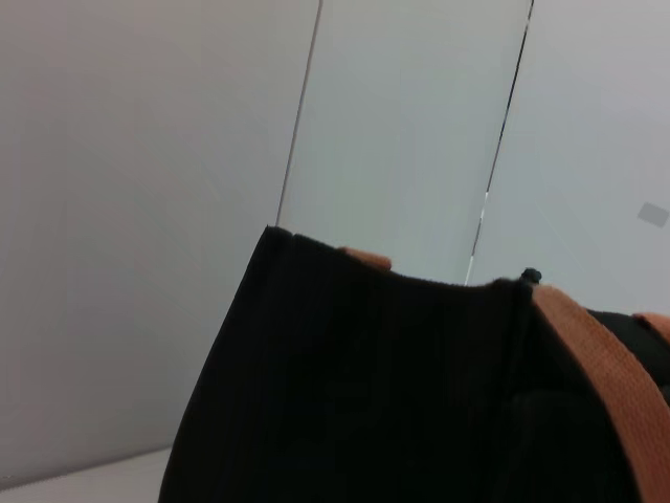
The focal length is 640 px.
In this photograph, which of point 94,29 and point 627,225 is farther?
point 627,225

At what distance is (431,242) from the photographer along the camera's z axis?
2.573ft

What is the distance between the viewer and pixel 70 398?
420 millimetres

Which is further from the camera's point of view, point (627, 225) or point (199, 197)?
point (627, 225)

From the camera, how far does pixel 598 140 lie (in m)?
0.800

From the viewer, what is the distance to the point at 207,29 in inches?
17.32

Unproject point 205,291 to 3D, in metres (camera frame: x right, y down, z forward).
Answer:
(-0.095, 0.029, 0.494)

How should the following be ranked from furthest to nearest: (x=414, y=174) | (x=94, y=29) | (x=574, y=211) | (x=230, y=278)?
(x=574, y=211)
(x=414, y=174)
(x=230, y=278)
(x=94, y=29)

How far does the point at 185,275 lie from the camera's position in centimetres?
47.4

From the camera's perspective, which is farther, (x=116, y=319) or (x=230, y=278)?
(x=230, y=278)

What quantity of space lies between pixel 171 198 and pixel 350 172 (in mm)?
215

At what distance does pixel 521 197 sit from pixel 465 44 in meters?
0.219

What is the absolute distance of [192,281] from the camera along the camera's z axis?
1.576 feet

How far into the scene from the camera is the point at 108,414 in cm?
44.8

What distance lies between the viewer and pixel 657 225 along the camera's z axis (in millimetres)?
762

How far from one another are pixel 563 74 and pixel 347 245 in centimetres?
40.4

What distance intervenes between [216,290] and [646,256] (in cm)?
53.6

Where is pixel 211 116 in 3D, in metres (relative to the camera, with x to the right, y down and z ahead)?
(-0.083, -0.099, 0.460)

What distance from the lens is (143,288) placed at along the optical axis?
447 mm

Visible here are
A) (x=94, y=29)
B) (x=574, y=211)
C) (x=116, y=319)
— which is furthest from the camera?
(x=574, y=211)

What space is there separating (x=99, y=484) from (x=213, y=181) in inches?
8.80

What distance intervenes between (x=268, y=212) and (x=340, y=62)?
15.1 cm

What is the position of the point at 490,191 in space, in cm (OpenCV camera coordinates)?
(21.9, -8.6, 86.4)
